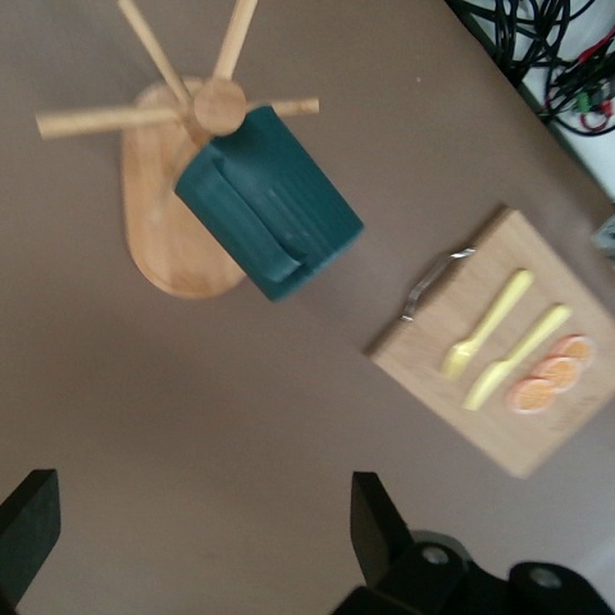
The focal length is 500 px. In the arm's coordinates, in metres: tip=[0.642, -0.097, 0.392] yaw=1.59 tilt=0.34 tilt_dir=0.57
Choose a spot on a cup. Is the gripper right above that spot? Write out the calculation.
Cup: at (270, 205)
Going straight down, the gripper lands at: (155, 239)
Offset right in the picture ≈ 0.058 m
Offset up in the picture ≈ 0.072 m
Picture right, in the arm's axes = (cos(yaw), sin(yaw)) = (cos(1.59), sin(1.59)) = (-0.019, 1.000)
Picture up, in the arm's axes = (-sin(yaw), cos(yaw)) = (-1.000, -0.019)
Move = offset right * picture right + offset up * picture up = 0.058 * (-0.019, 1.000) + 0.072 * (-1.000, -0.019) = (-0.073, 0.057) m
Goal = tip + move = (0.642, -0.097) + (-0.073, 0.057) = (0.569, -0.040) m
Length of the move = sqrt((-0.073)^2 + 0.057^2) = 0.093 m
Lined up (within 0.02 m)? 0.093 >= 0.02, so no
